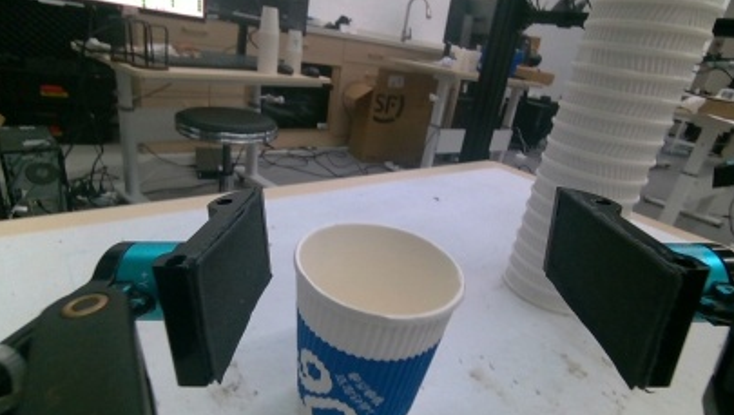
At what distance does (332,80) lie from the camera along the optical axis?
110.59 inches

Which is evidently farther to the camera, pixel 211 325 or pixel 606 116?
pixel 606 116

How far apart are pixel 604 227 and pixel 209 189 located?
2041 millimetres

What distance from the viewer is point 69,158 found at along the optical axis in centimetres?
202.9

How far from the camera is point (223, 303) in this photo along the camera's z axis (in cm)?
7.6

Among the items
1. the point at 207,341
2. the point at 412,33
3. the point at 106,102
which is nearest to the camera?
the point at 207,341

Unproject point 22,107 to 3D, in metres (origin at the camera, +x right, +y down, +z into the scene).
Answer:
(-1.850, -0.536, 2.132)

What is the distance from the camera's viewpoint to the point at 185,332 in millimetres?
69

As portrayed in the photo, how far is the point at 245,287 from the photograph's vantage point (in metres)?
0.087

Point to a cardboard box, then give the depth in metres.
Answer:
[388,113], 2.721 metres

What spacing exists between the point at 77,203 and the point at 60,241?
5.433 feet

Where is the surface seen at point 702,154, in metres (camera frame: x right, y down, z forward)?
(2.002, -0.314, 2.296)

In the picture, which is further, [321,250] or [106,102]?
[106,102]

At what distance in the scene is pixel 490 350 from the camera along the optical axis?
0.271 metres

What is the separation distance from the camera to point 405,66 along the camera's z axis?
2.597m

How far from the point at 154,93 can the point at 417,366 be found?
2.241 m

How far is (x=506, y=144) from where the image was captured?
287.1cm

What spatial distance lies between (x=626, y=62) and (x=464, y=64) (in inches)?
87.39
